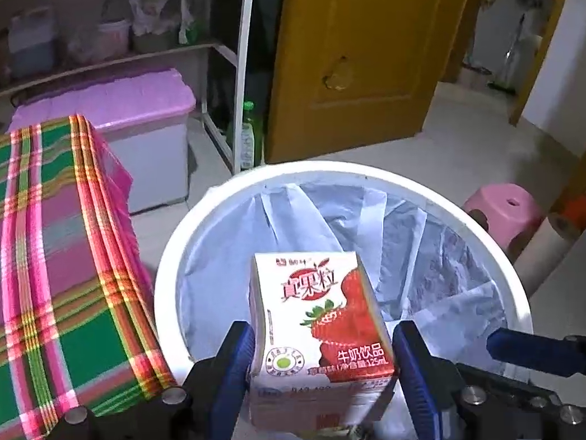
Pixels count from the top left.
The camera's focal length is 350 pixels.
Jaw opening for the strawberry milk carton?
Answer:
Close to 45 millimeters.
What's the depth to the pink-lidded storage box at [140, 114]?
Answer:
Around 686 millimeters.
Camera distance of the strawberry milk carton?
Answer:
106 millimeters, roughly.
